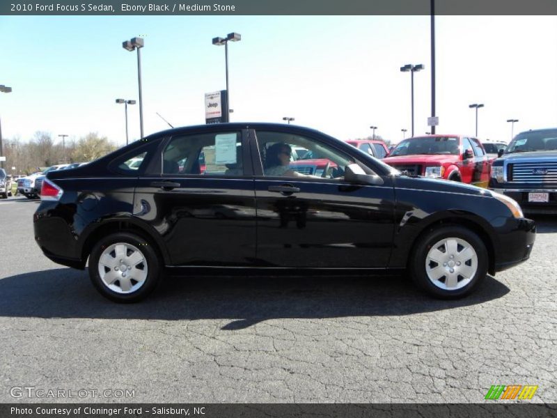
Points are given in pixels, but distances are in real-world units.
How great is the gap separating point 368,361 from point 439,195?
1.93m

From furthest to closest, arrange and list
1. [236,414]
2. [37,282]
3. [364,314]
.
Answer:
[37,282]
[364,314]
[236,414]

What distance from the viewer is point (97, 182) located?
4664 millimetres

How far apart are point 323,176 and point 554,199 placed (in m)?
6.09

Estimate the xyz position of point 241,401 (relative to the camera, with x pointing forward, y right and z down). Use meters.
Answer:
(2.77, -0.22, 1.15)

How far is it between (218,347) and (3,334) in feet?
6.18

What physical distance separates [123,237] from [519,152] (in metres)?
8.60

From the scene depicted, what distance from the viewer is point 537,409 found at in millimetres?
2635

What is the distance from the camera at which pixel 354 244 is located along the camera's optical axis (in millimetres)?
4449

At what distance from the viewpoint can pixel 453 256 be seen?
176 inches

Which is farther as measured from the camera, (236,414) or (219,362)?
(219,362)

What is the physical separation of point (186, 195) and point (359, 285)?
6.93ft

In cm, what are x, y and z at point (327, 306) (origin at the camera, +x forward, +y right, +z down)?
(441, 47, 93)

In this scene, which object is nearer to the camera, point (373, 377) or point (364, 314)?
point (373, 377)

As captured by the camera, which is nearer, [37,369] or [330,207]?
[37,369]

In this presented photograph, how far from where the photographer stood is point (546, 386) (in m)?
2.87

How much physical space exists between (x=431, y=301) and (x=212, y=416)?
8.74 ft

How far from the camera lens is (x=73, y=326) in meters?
4.05

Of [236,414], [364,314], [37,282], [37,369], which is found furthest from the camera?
[37,282]

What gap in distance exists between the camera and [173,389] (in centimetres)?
292

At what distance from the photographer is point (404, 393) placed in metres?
2.82

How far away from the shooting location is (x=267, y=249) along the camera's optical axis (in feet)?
14.7

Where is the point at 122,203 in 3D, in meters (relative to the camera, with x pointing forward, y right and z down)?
(4.55, -1.53, -0.06)
